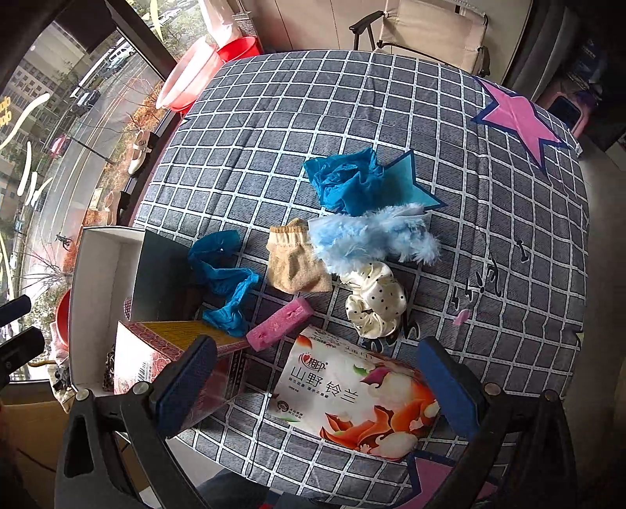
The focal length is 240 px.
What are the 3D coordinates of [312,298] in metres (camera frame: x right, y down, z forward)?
(-0.003, 0.035, 0.277)

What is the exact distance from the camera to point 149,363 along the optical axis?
13.8 cm

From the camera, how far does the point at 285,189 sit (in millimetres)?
305

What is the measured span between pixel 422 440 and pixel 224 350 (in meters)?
0.258

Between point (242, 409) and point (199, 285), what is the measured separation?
17.8 cm

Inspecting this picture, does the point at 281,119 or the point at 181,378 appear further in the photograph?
the point at 281,119

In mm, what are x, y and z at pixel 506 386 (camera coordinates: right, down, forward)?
(249, 155, 212)

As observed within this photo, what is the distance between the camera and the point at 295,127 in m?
0.314

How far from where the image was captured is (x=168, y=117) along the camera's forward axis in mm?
929

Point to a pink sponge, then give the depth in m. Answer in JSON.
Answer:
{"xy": [280, 323], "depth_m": 0.232}

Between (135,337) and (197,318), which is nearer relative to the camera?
(135,337)

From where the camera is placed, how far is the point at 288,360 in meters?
0.207

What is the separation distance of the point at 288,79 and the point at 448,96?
283 millimetres

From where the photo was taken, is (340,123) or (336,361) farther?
(340,123)

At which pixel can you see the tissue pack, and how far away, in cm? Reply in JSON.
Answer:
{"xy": [356, 396], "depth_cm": 18.8}

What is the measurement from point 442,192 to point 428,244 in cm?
10.1

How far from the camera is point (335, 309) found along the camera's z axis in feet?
0.886

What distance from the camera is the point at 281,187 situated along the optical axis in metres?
0.306

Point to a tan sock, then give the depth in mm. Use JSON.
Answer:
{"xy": [295, 262], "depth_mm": 255}

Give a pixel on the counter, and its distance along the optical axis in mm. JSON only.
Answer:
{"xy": [489, 219], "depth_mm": 248}

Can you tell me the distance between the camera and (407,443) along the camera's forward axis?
0.172 meters

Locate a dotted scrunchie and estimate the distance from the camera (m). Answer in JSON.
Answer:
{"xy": [374, 300], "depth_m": 0.209}
